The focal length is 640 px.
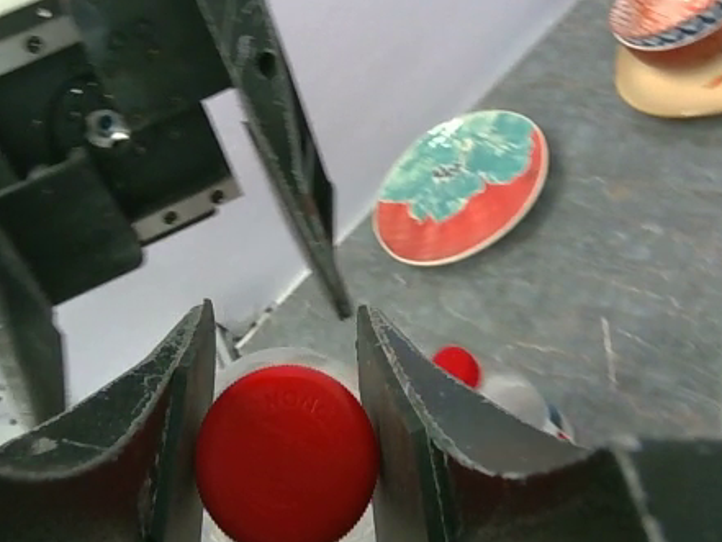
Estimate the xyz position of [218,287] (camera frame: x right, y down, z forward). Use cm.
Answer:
(-20.2, 2.3, 89.3)

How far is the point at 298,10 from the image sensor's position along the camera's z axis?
749 mm

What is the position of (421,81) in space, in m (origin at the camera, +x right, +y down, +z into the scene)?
(0.082, -0.260, 0.871)

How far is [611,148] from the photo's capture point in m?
0.678

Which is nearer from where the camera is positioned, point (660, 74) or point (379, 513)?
point (379, 513)

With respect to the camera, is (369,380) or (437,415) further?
(369,380)

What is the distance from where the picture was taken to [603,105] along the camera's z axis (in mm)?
715

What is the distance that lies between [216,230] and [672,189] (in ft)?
1.752

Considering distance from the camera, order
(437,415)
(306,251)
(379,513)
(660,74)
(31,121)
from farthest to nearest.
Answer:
(660,74) → (31,121) → (306,251) → (379,513) → (437,415)

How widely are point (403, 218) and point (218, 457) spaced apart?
2.259 feet

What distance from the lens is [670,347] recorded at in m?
0.539

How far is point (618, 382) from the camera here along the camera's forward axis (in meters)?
0.549

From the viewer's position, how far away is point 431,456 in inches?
2.90

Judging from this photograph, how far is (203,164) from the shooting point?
0.243 meters

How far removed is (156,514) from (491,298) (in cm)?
60.9

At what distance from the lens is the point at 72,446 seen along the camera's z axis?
0.235 feet

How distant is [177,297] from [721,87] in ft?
2.221

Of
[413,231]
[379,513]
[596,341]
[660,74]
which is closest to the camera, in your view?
[379,513]

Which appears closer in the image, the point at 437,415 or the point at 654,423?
the point at 437,415

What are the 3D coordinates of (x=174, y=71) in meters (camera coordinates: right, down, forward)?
(-0.063, -0.068, 0.209)

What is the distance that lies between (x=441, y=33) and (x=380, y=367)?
81.8 cm

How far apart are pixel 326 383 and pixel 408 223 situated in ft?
2.198

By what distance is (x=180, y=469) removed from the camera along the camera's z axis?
0.093 metres
